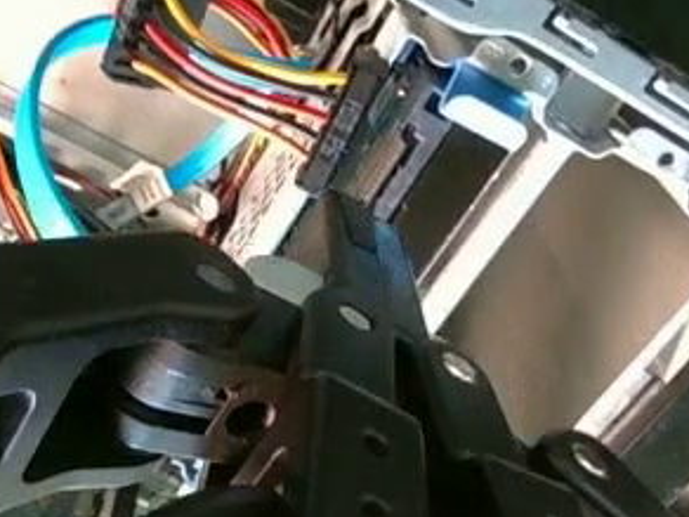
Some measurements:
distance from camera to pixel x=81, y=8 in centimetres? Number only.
32.3
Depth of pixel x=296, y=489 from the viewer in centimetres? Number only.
8.4
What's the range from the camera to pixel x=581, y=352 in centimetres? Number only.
25.9
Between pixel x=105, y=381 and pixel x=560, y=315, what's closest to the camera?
pixel x=105, y=381
